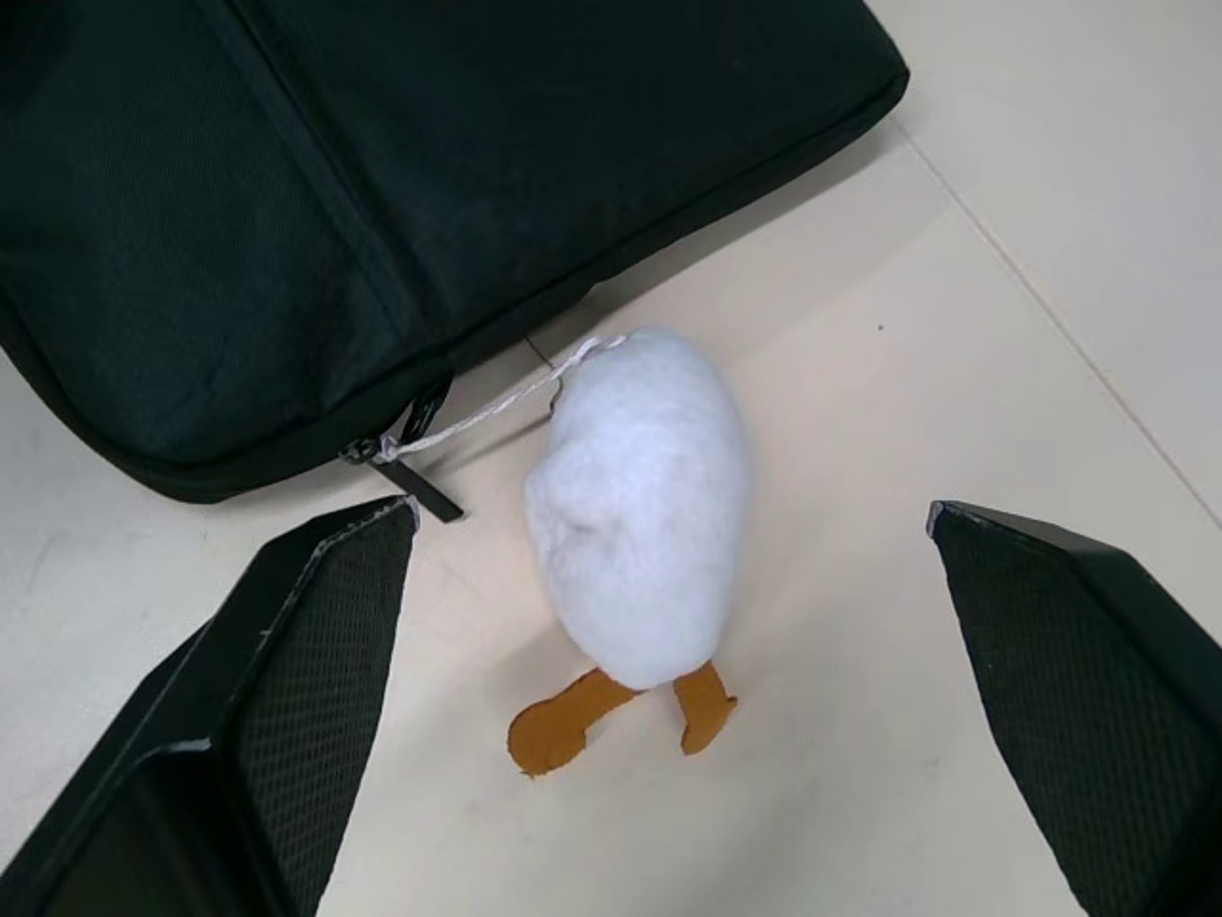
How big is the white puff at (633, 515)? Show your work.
Real span: about 9.2 cm
Edges: (606, 672), (665, 331)
Apparent span = sqrt((665 - 606)^2 + (672 - 331)^2) = 346 px
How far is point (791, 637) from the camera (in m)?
0.216
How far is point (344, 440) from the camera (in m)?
0.195
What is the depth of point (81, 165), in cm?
18.5
